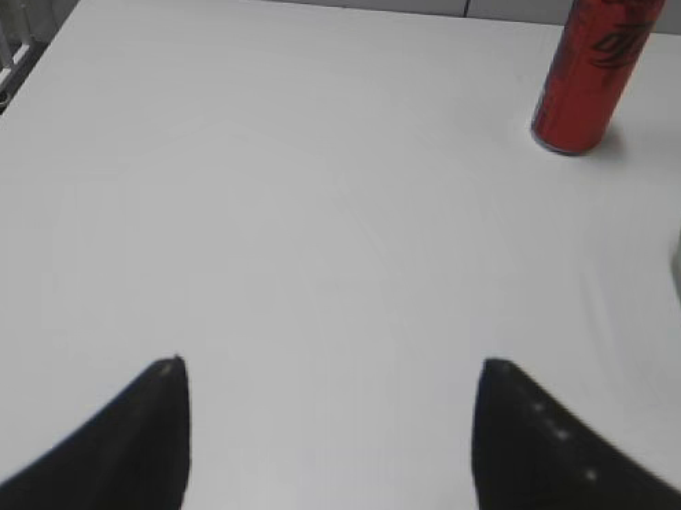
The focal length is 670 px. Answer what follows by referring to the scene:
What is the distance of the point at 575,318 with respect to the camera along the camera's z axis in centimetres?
44.2

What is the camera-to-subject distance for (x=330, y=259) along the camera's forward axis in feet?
1.51

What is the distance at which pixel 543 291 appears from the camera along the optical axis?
455 millimetres

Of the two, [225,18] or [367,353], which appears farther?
[225,18]

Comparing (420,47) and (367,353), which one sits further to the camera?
(420,47)

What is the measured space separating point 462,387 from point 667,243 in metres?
0.20

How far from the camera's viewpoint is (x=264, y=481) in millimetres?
357

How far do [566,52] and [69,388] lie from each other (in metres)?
0.40

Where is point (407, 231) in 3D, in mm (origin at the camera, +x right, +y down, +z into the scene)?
(48, -17, 484)

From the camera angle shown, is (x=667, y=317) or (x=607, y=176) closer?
(x=667, y=317)

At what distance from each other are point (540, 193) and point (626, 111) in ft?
0.48

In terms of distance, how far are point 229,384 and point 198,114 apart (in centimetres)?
26.0

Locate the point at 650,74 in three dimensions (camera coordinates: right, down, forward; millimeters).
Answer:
(288, -168, 636)

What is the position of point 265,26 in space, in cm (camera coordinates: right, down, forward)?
(-7.4, -22.5, 65.5)

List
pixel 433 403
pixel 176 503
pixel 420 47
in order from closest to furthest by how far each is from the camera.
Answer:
pixel 176 503 < pixel 433 403 < pixel 420 47

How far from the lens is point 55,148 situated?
0.52 meters

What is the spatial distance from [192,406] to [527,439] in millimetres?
315

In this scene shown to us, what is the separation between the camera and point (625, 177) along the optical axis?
21.15 inches

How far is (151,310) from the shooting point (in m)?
0.42

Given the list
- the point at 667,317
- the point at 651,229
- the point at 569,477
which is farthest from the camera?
the point at 651,229

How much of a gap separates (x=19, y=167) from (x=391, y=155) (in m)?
0.28

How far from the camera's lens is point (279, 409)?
0.39m

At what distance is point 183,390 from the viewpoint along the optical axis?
11.3cm
